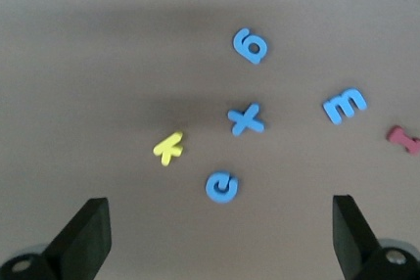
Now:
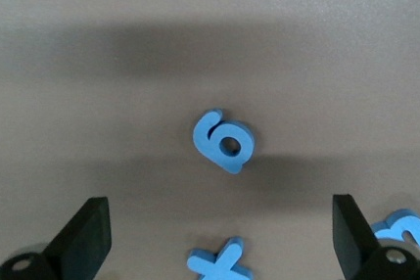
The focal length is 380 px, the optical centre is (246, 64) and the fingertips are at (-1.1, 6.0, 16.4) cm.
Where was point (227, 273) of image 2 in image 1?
[250, 121]
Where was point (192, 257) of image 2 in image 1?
[230, 111]
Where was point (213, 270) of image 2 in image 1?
[242, 119]
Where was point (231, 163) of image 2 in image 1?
[254, 57]
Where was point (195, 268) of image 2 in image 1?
[232, 118]
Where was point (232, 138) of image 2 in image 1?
[255, 44]
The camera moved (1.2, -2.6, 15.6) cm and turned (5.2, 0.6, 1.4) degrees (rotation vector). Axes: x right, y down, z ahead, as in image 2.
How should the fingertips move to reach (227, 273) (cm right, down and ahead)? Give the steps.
Match in image 1: (250, 121)
Lens distortion: small
Corrected for the turn = (250, 121) rotated by (-5.2, -0.6, -1.4) degrees = (248, 157)
Shift in y = 157 - 273 = -116 px
Pixels from centre = 157 - 64 = 93 px
Depth = (focal length * move down - pixels from centre * move ahead) / shift = (380 * (-2.6) - 93 * 15.6) / (-116) = (-988 - 1450.8) / (-116) = -2438.8 / (-116) = 21.0 cm
Right of the camera: about -1.1 cm
Down from the camera: about 11.7 cm
From the fingertips = (right, down, depth) - fingertips = (-1.1, 11.7, 21.0) - (-1.1, 6.0, 16.4) = (0.0, 5.7, 4.6) cm
Is that point where the fingertips would close? no
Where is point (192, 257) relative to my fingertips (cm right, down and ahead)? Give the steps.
Match in image 1: (230, 111)
Lens distortion: small
Corrected for the turn = (230, 111) rotated by (-5.2, -0.6, -1.4) degrees = (227, 147)
Shift in y = 147 - 257 = -110 px
Pixels from centre = 147 - 64 = 83 px
Depth = (focal length * move down - pixels from centre * move ahead) / shift = (380 * (-2.6) - 83 * 15.6) / (-110) = (-988 - 1294.8) / (-110) = -2282.8 / (-110) = 20.8 cm
Right of the camera: about -3.0 cm
Down from the camera: about 10.8 cm
From the fingertips = (right, down, depth) - fingertips = (-3.0, 10.8, 20.8) - (-1.1, 6.0, 16.4) = (-1.9, 4.8, 4.4) cm
Is that point where the fingertips would close? no
